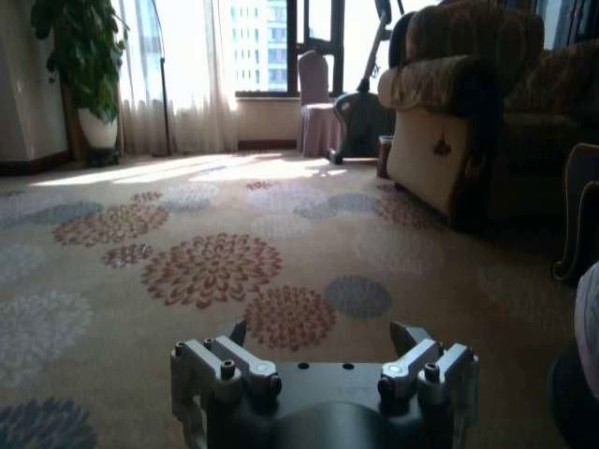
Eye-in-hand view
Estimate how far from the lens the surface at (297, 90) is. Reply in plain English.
The range from the camera to the surface at (297, 90) is 3.96 m.
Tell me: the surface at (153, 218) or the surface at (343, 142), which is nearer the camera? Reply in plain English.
Of the surface at (153, 218) and the surface at (343, 142), the one in front from the camera's view is the surface at (153, 218).
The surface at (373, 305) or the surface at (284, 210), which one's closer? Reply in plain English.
Between the surface at (284, 210) and the surface at (373, 305), the one more in the foreground is the surface at (373, 305).
